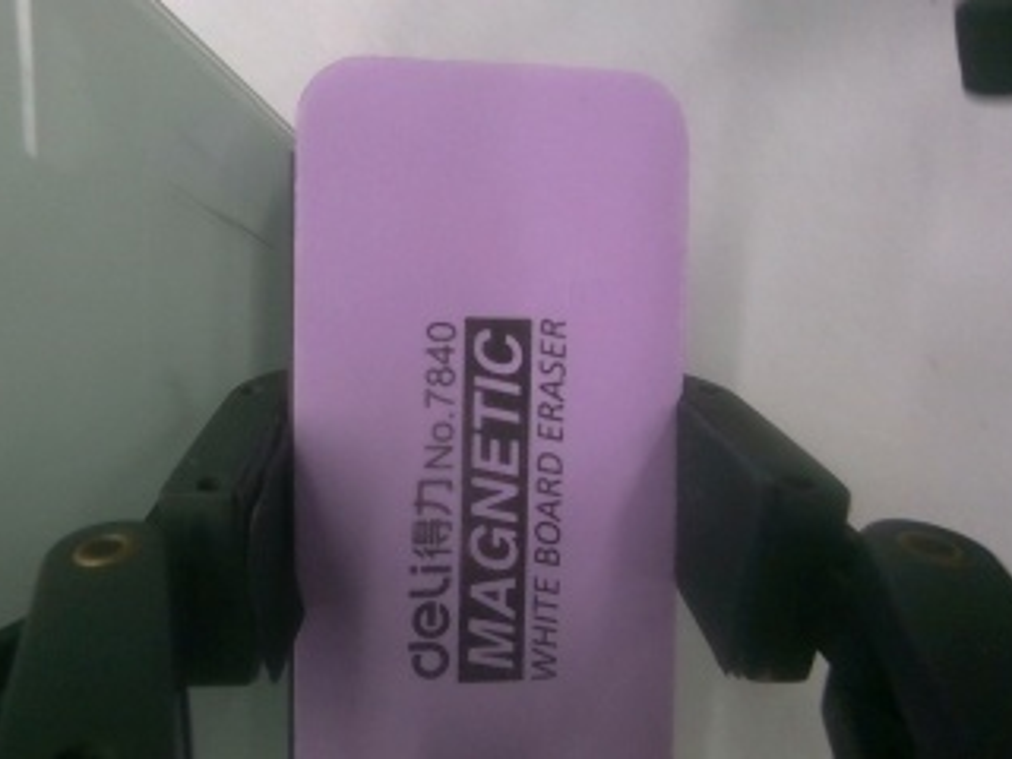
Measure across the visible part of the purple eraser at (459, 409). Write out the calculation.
Real size ≈ 4.4 cm
Edges: (295, 409), (672, 409)
Size in the image = 672 − 295 = 377 px
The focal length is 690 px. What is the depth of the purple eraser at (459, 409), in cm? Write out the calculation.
Depth = focal length × real size / size in the image = 690 × 4.4 / 377 = 8.1 cm
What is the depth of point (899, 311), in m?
0.146
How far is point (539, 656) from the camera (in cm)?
8.0
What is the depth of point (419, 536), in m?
0.079
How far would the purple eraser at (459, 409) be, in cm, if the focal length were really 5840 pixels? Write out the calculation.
Depth = focal length × real size / size in the image = 5840 × 4.4 / 377 = 68.2 cm
